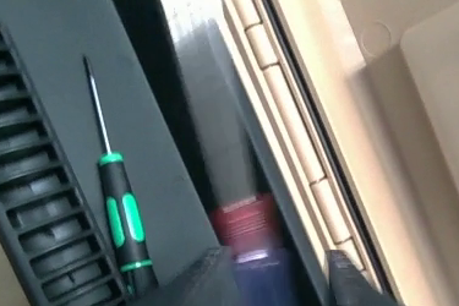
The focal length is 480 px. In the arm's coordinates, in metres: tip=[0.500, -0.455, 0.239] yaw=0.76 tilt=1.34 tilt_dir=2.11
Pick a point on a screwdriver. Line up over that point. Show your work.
Screwdriver: at (124, 218)
Spot straight below the gripper: (201, 281)
Error right in the image ≈ -0.018 m
Error up in the image ≈ 0.031 m
Image right, in the arm's axes = (cos(yaw), sin(yaw)) = (cos(0.76), sin(0.76)) = (0.725, 0.689)
Image up, in the arm's axes = (-sin(yaw), cos(yaw)) = (-0.689, 0.725)
Move = error right × image right + error up × image up = -0.018 × (0.725, 0.689) + 0.031 × (-0.689, 0.725) = (-0.034, 0.010) m
Goal = tip + move = (0.500, -0.455) + (-0.034, 0.010) = (0.466, -0.445) m
Distance to move = √((-0.034)² + 0.010²) = 0.035 m
Already lined up (within 0.02 m)? 0.035 ≥ 0.02, so no
